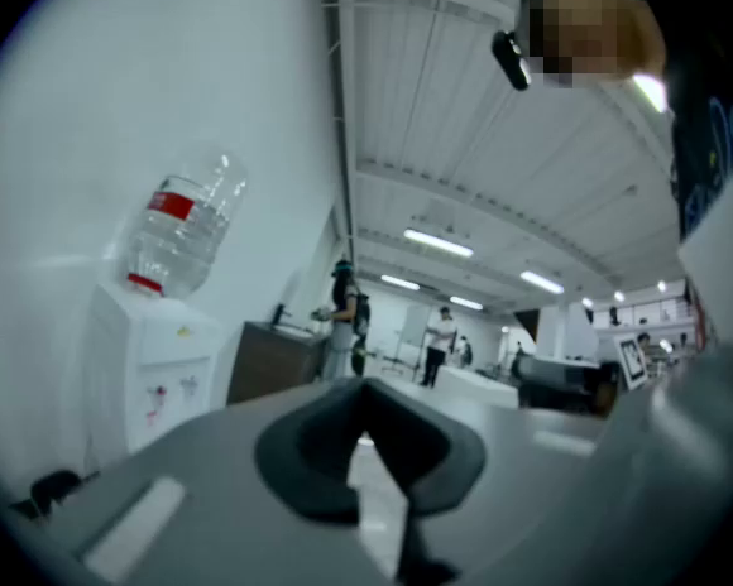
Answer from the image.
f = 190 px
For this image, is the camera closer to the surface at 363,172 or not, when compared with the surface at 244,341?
No

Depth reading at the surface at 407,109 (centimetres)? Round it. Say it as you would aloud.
One hundred eighteen centimetres

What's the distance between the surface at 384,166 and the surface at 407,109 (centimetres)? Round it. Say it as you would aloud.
Seventy-one centimetres

